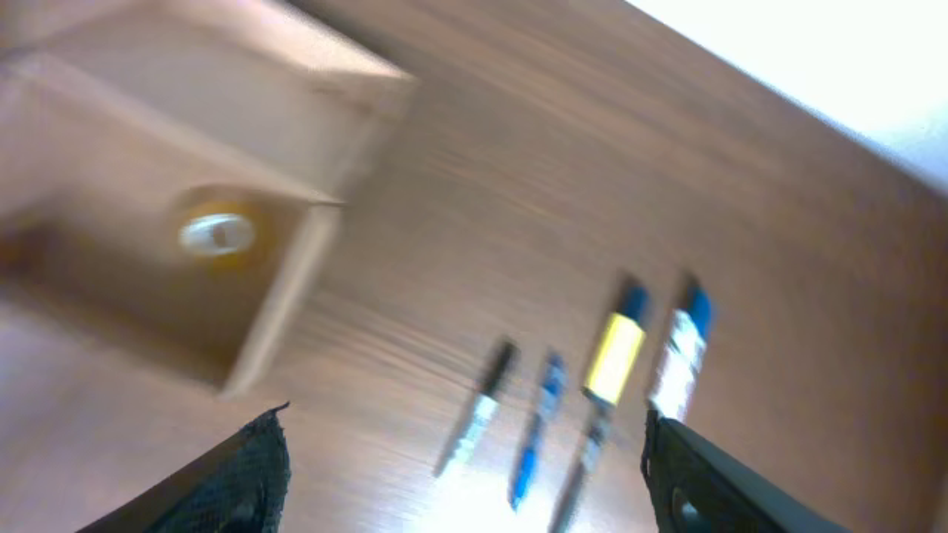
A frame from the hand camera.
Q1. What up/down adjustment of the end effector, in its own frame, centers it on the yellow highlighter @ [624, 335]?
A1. Down: 7.0 in.

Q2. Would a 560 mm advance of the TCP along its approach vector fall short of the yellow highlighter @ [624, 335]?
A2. No.

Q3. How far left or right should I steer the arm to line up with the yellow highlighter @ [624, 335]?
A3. Right: 5.7 in.

